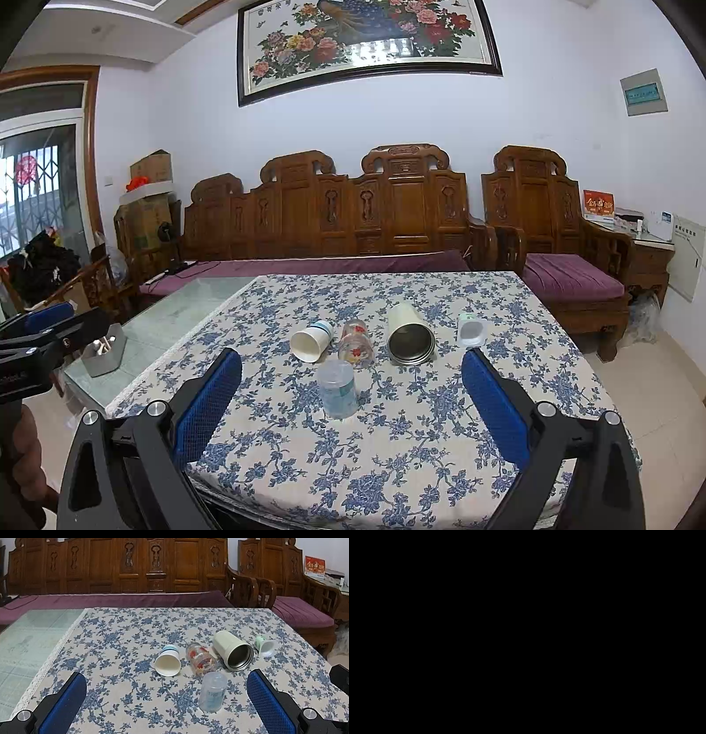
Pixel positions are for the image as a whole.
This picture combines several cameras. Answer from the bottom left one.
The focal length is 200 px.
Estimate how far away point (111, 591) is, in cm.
161.0
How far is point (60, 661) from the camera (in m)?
0.565
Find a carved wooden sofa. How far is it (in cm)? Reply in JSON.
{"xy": [119, 571], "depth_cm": 158.7}
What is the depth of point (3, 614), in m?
1.130
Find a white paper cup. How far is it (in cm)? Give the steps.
Position in the image: (167, 661)
Endpoints: (155, 660), (180, 660)
Apparent size = 180 - 155 = 25 px
Actual size ~ 6.8 cm
Distance from the camera = focal length * actual size / apparent size = 200 * 6.8 / 25 = 54.4 cm
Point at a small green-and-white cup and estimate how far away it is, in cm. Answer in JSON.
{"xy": [264, 646], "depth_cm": 60.5}
